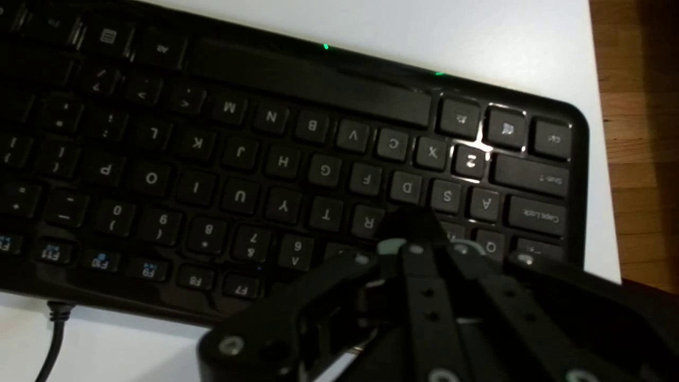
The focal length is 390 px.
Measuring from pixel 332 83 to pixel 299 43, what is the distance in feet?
0.089

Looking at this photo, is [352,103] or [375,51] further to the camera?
[375,51]

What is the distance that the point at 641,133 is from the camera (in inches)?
39.46

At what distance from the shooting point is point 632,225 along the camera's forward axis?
38.40 inches

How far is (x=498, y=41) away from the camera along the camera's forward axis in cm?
21.0

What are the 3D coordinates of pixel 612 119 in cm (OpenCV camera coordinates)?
(69.4, -18.8, 99.9)

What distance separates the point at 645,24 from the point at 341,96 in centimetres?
125.1

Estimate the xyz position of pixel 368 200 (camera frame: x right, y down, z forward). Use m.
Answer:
(0.012, 0.004, 0.174)

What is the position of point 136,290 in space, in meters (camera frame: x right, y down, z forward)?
(-0.084, 0.040, 0.159)

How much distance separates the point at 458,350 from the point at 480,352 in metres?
0.014

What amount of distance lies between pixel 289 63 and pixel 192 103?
48 millimetres

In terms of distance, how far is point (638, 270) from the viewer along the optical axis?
3.164ft

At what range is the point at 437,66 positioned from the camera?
0.673 ft

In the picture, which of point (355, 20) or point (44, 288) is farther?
point (355, 20)

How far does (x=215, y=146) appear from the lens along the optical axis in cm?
17.1

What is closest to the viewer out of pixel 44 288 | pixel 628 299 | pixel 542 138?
pixel 628 299

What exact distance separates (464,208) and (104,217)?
0.155 m

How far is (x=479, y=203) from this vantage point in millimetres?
178

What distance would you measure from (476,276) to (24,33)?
208mm

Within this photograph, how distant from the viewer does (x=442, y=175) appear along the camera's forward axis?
0.592 feet

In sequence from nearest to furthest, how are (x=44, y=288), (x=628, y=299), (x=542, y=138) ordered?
(x=628, y=299) → (x=44, y=288) → (x=542, y=138)

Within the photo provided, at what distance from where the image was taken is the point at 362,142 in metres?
0.177
